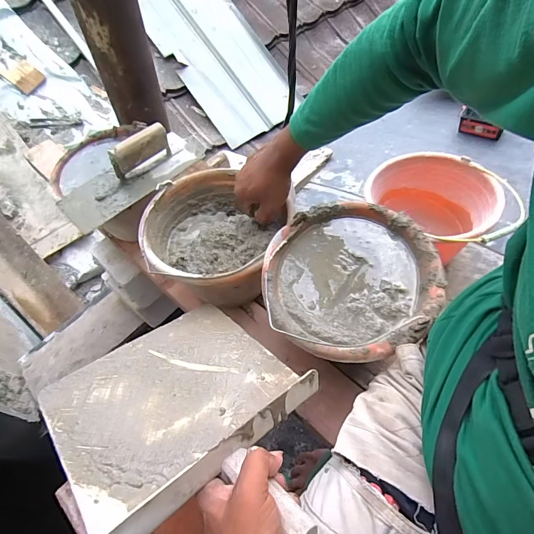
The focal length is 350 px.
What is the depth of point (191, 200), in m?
0.552
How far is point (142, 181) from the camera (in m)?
0.571
